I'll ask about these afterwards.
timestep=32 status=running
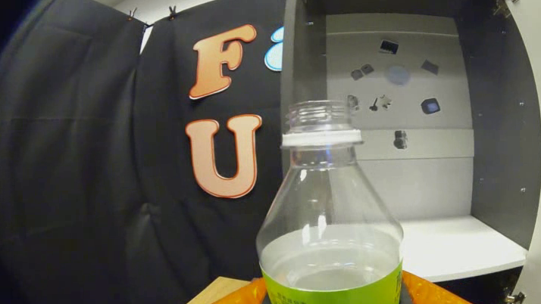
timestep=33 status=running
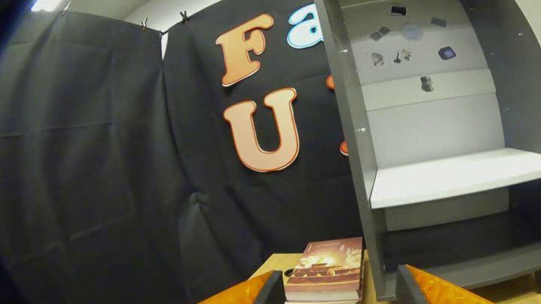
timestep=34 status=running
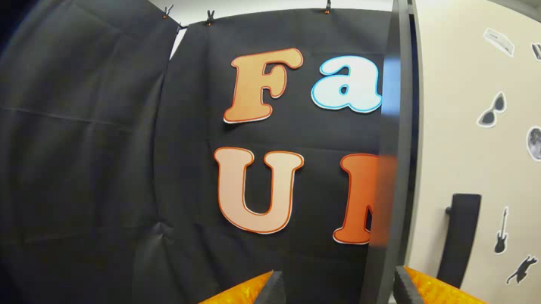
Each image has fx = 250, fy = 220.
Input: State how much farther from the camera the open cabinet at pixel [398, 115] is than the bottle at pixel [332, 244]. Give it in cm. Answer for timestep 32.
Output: 42.0
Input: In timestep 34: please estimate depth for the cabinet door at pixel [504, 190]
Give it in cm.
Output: 17.3
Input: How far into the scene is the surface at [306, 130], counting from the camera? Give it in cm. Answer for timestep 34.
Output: 73.0
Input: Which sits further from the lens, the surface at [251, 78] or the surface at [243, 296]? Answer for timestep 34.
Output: surface at [251, 78]
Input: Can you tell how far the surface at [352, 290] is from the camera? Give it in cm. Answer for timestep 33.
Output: 38.3
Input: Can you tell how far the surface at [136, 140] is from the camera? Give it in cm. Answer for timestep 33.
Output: 88.1
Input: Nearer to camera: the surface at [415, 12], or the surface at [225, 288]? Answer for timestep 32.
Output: surface at [415, 12]
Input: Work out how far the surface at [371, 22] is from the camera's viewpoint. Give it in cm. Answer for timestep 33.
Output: 55.0
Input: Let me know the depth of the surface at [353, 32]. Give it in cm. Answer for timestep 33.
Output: 57.7
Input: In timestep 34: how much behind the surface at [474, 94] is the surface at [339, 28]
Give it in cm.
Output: 61.3
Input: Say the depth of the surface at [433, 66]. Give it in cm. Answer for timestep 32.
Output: 46.6
